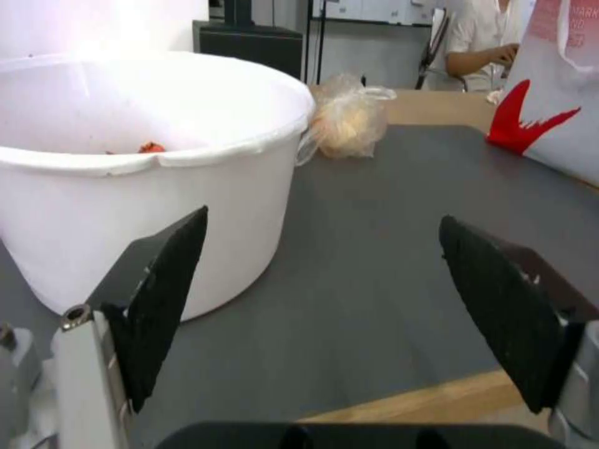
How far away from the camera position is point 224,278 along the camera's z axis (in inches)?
7.67

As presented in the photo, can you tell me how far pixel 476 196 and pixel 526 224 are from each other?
0.190ft

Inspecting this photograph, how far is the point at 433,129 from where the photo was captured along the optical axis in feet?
1.881

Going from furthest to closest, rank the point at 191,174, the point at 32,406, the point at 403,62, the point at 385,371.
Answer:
the point at 403,62
the point at 385,371
the point at 191,174
the point at 32,406

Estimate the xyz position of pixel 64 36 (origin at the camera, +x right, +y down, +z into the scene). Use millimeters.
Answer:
(-474, -287, 607)

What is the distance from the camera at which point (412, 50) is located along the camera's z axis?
3053mm

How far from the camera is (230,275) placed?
19.7 cm

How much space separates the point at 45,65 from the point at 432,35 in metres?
2.368

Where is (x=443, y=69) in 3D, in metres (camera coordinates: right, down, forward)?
(0.964, -0.795, 2.047)

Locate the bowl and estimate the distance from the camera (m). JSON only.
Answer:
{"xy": [156, 181], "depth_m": 0.138}

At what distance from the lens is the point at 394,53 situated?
3027 millimetres

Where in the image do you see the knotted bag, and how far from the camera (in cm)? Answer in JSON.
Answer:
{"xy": [346, 121], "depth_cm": 40.1}

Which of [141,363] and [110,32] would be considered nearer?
[141,363]

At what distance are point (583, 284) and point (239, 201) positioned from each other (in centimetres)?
31.3

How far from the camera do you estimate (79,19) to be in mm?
603

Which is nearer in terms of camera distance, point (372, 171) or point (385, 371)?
point (385, 371)

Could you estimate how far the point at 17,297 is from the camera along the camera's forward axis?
0.642 ft

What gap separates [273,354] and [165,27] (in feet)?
2.129

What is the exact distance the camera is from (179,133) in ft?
1.058
